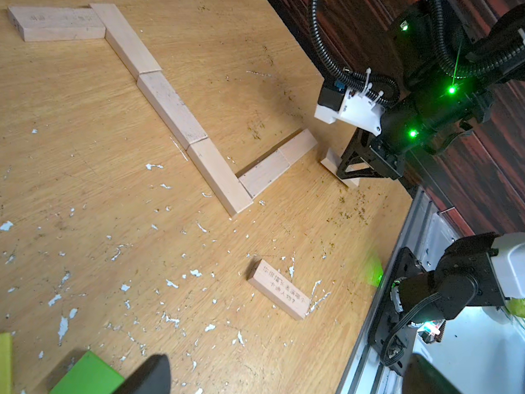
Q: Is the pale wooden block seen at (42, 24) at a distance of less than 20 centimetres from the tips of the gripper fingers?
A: no
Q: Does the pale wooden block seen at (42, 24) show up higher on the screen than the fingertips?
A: yes
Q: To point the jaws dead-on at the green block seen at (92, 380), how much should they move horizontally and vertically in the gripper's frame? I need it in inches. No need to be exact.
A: left by 5 inches and down by 4 inches
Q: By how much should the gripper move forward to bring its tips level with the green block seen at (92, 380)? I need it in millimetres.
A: around 58 millimetres
